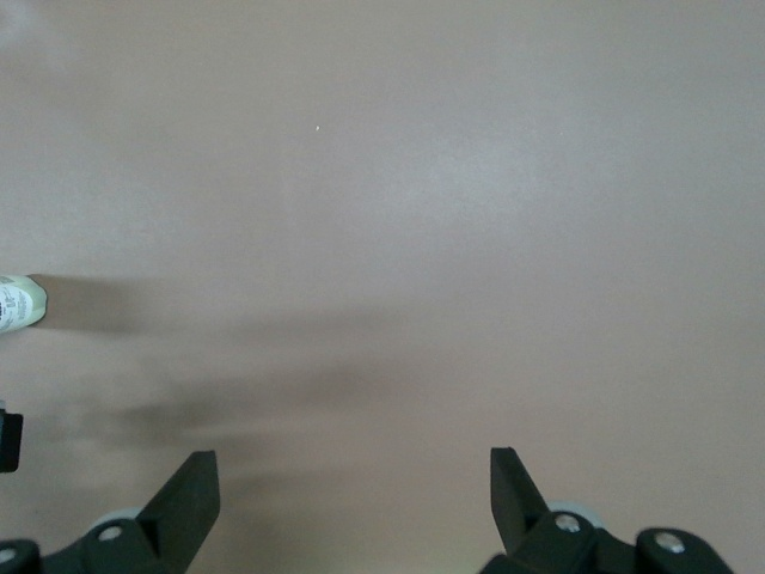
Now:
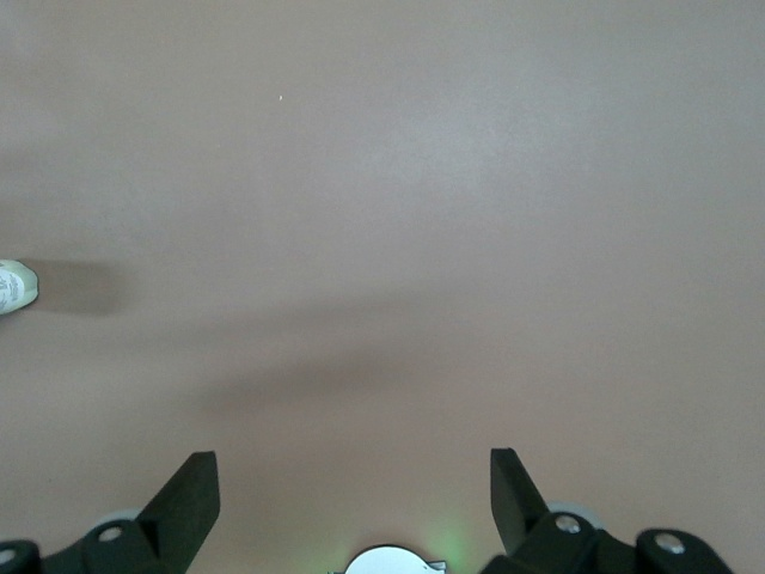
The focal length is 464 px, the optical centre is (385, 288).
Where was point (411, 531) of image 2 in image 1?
out of view
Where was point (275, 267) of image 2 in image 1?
[297, 299]
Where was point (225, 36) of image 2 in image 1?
[264, 61]
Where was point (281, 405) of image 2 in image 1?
[292, 445]
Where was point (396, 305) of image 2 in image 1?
[421, 347]
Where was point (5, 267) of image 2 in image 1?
[15, 283]
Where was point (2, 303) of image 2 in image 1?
[9, 321]
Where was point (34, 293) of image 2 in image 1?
[42, 311]
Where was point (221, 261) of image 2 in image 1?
[242, 289]
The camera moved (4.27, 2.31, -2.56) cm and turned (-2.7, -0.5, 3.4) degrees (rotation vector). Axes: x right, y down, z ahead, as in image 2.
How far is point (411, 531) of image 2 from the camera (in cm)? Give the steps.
Match in image 1: out of view, so can't triangulate
Depth ≈ 72.0 cm
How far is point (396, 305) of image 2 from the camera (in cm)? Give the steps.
Match in image 1: (421, 347)
Lens distortion: small
Corrected for the turn = (421, 347) rotated by (2.7, 0.5, -3.4) degrees = (428, 323)
Parallax in x = 428 - 396 = 32 px
Pixels from centre = 428 - 385 = 43 px
Depth = (focal length · move right - pixels from centre · move ahead) / parallax = (464 · 4.27 - 43 · (-2.56)) / 32 = (1981.28 - (-110.08)) / 32 = 2091.36 / 32 = 65.4 cm
